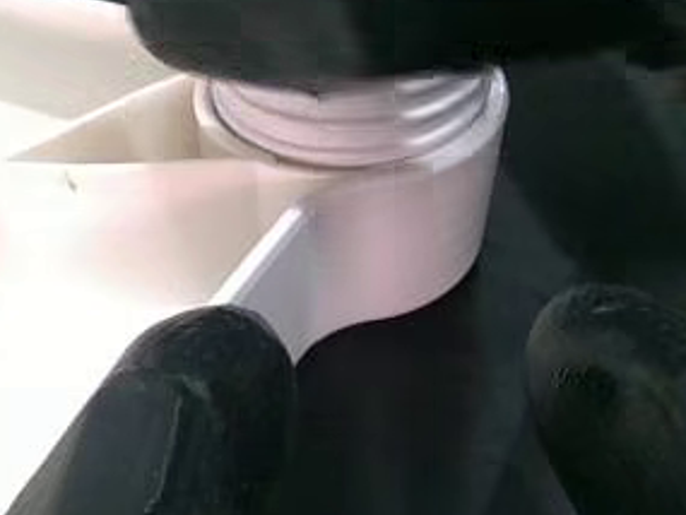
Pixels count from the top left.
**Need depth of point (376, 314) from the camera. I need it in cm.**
Roughly 17.4cm.

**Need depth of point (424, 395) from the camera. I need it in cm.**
Roughly 16.7cm.

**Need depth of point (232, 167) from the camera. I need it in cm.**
Roughly 15.2cm.

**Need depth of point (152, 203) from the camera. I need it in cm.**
Roughly 15.7cm.

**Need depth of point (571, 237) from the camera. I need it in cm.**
Roughly 19.6cm.

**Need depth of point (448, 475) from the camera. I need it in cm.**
Roughly 15.5cm.

